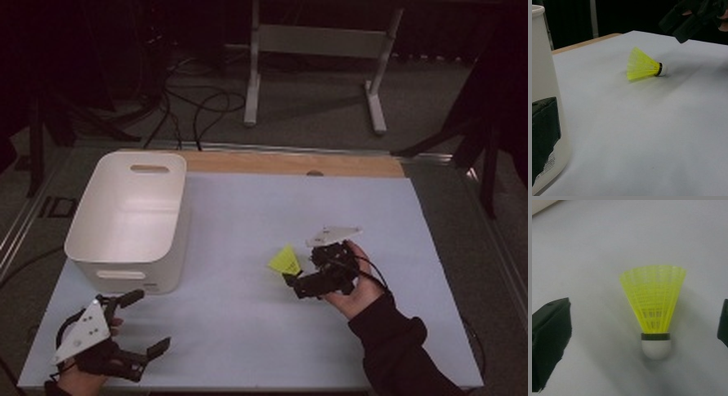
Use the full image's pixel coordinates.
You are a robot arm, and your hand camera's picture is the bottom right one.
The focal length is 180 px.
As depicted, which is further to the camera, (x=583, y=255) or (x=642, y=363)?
(x=583, y=255)

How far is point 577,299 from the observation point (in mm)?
201

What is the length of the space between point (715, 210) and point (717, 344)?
8.02 inches

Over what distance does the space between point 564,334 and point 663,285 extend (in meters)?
0.102

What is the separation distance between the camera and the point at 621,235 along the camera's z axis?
24.5 cm

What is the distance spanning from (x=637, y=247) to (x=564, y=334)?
184 millimetres

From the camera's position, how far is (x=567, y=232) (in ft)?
0.808

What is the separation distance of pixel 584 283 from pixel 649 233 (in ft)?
0.374

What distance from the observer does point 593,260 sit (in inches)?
8.86

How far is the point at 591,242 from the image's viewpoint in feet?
0.784

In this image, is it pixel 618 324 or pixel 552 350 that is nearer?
pixel 552 350

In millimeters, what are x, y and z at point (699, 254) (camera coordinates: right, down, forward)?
(89, -57, 231)

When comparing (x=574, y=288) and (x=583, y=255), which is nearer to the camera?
(x=574, y=288)

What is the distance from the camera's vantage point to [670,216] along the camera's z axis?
0.262 meters

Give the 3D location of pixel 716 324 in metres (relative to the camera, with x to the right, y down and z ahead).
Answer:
(0.091, 0.028, 0.189)

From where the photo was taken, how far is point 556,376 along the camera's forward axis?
0.165m

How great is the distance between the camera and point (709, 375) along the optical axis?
0.550ft

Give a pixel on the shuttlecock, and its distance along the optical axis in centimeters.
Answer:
(654, 301), 15.6 centimeters
